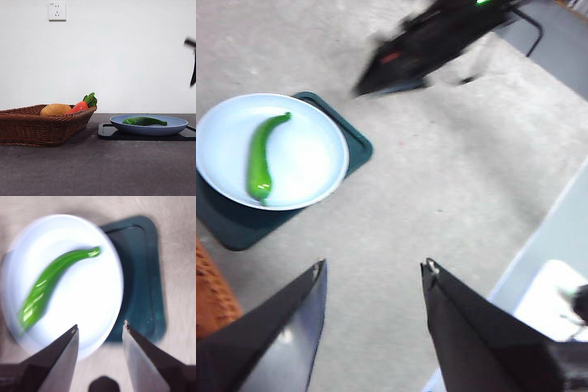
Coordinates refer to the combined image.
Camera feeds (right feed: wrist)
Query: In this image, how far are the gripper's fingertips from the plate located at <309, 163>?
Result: ~0.425 metres
